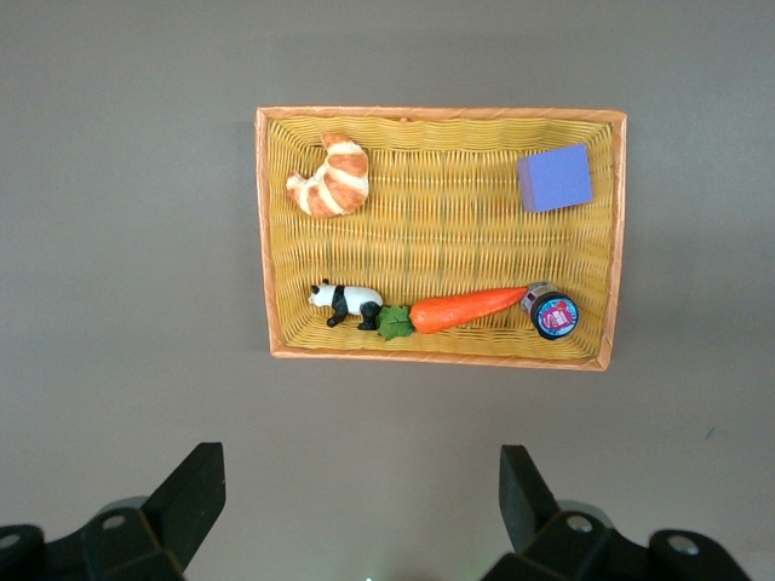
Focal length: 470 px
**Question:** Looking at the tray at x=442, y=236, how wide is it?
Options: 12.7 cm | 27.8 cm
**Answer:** 27.8 cm

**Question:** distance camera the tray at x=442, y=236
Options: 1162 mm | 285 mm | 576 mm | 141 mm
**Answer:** 576 mm

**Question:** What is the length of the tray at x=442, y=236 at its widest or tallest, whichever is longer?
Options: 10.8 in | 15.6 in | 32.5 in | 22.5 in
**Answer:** 15.6 in

